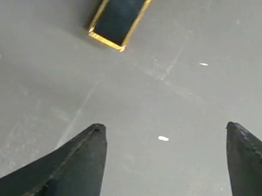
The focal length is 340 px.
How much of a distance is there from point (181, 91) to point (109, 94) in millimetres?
52

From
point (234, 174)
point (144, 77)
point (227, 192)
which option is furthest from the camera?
point (227, 192)

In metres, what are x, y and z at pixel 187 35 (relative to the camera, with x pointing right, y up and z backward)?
(0.039, 0.042, -0.225)

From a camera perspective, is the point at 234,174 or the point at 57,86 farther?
the point at 57,86

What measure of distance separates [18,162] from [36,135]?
2.3 cm

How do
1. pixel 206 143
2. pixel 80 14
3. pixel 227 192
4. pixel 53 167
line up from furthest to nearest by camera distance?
pixel 227 192 > pixel 206 143 > pixel 80 14 > pixel 53 167

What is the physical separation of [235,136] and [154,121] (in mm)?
118

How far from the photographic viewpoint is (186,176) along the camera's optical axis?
0.873 feet

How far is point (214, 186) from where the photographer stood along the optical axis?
27.7cm

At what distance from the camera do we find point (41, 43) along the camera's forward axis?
20.8 centimetres

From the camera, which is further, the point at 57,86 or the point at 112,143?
the point at 112,143

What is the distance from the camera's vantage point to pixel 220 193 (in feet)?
0.92

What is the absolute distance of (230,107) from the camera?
0.25 m

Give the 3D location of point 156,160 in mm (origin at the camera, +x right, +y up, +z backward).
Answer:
(19, -47, -255)

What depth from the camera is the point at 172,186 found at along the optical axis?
10.51 inches

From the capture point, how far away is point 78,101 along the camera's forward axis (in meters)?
0.23

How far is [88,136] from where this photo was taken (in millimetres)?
128

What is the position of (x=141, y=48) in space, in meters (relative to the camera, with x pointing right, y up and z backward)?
(0.007, 0.032, -0.222)

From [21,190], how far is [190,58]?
17.2 cm

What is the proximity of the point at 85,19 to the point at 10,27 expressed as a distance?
4.4cm

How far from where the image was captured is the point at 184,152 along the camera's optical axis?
10.15 inches

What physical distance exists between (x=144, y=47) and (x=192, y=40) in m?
0.03
